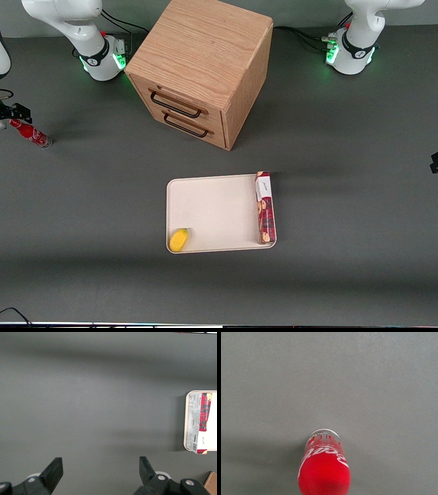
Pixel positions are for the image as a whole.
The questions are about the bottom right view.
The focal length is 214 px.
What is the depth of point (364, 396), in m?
0.296
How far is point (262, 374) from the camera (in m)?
0.289
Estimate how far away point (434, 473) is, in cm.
32.2
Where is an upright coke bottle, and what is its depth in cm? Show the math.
Position in the image: (324, 484)
Edges: (299, 488), (348, 488)
Apparent span = 348 − 299 = 49 px
Actual span ≈ 4.5 cm
Distance = focal length × actual span ÷ apparent span = 214 × 4.5 ÷ 49 = 19.7 cm
